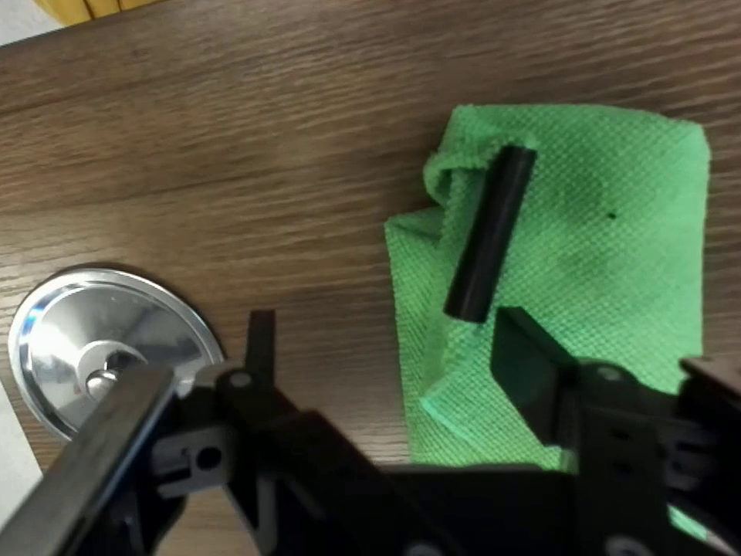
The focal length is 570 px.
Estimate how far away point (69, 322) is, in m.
0.247
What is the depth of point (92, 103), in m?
0.214
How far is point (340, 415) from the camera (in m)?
0.243
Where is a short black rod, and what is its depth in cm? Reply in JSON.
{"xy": [490, 232], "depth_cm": 17.0}
